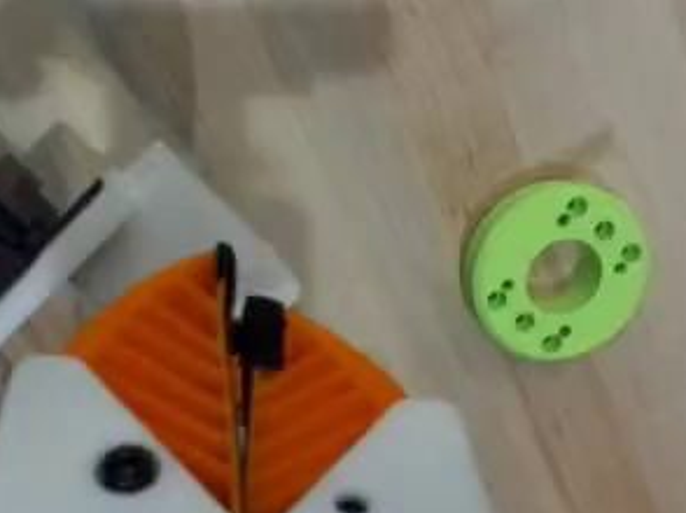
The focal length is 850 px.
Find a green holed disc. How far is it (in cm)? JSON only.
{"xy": [551, 322], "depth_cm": 41.4}
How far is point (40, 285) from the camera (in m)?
0.201
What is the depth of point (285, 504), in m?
0.147
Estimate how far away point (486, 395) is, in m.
0.443
